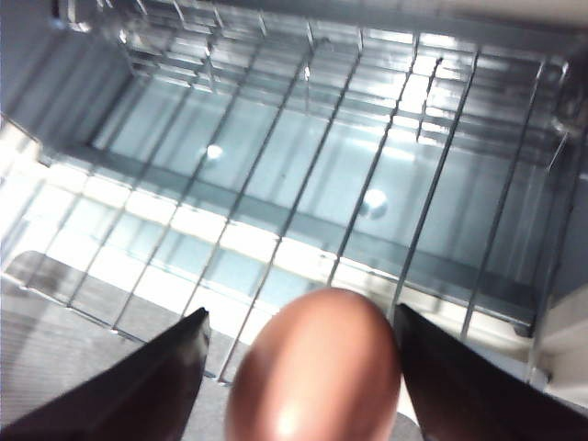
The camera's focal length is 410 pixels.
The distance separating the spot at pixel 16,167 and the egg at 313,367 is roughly 21 centimetres.
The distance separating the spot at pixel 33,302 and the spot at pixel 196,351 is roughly 20 centimetres.
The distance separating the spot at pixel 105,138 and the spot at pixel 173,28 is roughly 8 centimetres.
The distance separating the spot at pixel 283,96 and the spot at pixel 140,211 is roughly 10 centimetres.
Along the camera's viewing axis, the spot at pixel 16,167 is 23 centimetres out.
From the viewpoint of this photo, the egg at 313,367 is 9 centimetres away.
